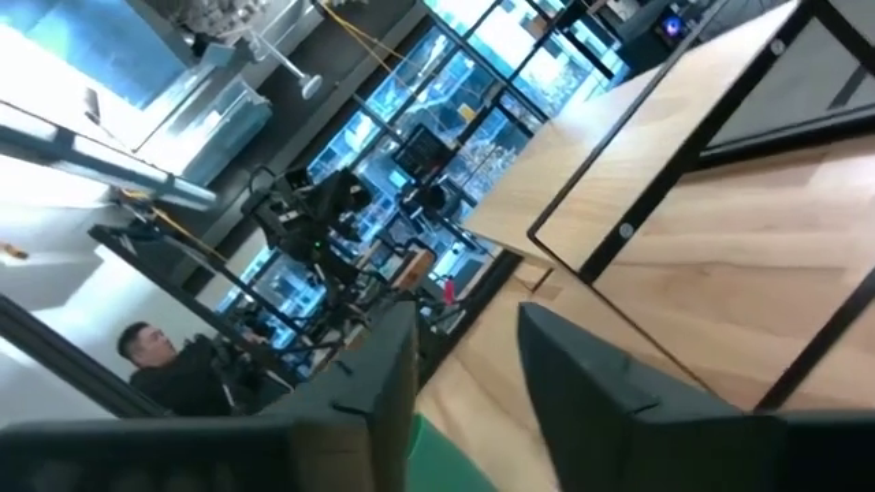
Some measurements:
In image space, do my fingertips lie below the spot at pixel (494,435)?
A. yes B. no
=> B
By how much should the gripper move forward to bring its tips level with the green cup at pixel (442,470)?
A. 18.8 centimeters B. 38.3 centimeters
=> A
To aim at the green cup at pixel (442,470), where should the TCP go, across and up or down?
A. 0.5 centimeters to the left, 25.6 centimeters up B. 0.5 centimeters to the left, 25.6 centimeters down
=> B
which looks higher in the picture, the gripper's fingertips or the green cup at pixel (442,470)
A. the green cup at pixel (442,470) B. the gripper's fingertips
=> B
